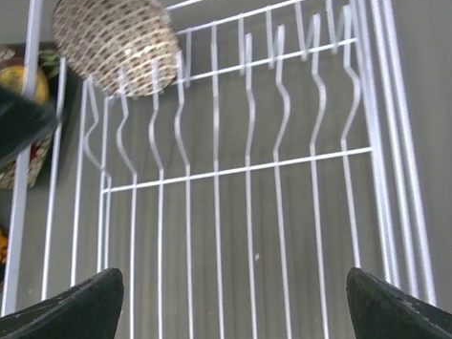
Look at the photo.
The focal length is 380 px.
With the gripper as reference, the bowl at (115, 41) sits to the left.
The gripper's remaining advance to be level with the bowl at (115, 41) is 303 millimetres.
